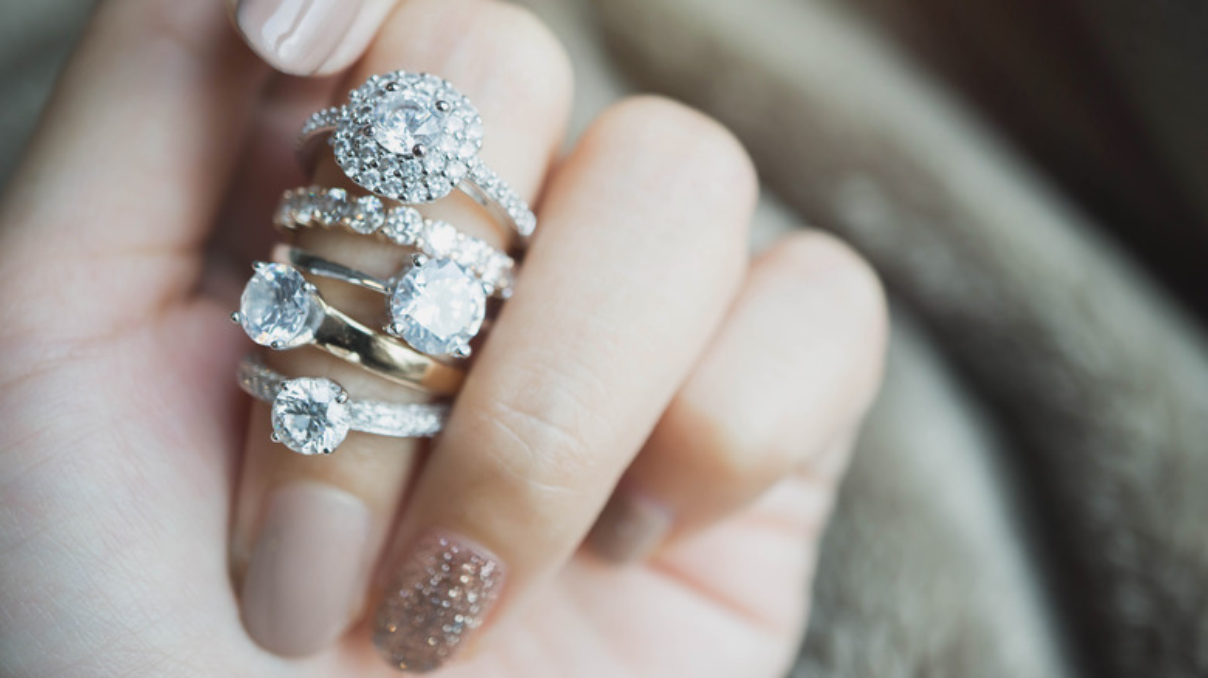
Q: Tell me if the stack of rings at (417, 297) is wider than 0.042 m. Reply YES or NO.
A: NO
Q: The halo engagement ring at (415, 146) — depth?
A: Approximately 0.078 m.
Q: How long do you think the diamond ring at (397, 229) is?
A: 0.020 m or so.
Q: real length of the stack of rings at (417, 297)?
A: I make the stack of rings at (417, 297) about 0.031 m.
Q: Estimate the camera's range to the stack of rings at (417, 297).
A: Maybe 0.077 m.
